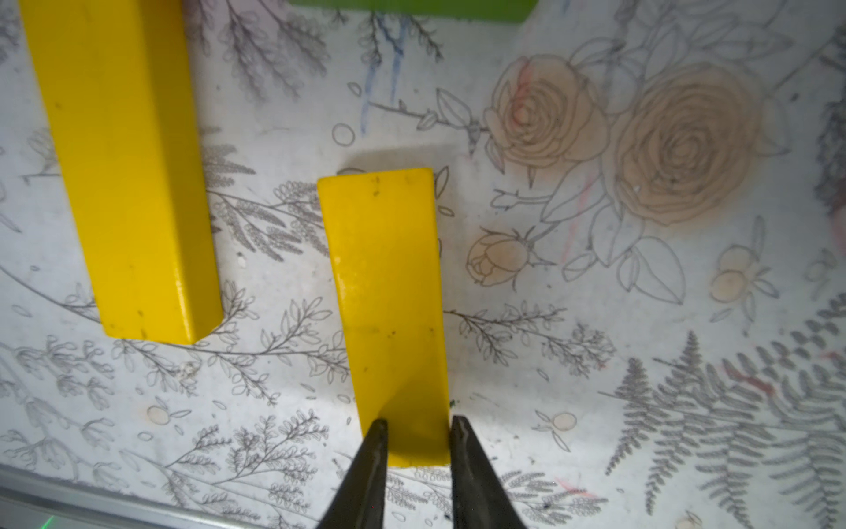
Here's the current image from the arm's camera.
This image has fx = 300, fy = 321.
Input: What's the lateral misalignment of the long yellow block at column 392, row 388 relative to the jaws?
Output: left: 0.009 meters
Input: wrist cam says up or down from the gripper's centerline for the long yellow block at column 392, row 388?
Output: up
